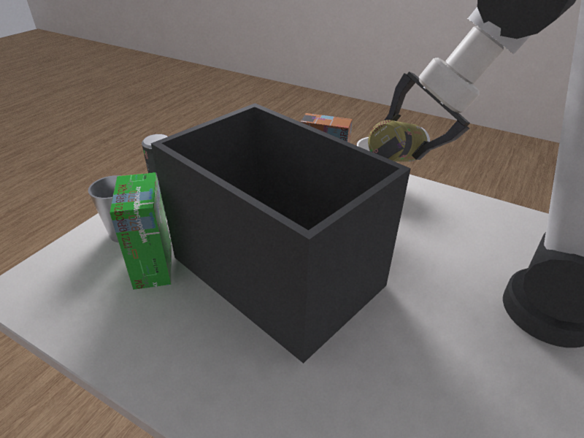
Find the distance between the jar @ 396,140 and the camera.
I'd say 24.4 inches.

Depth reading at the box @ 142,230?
I'd say 24.5 inches.

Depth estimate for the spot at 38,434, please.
It's roughly 49.9 inches from the lens.

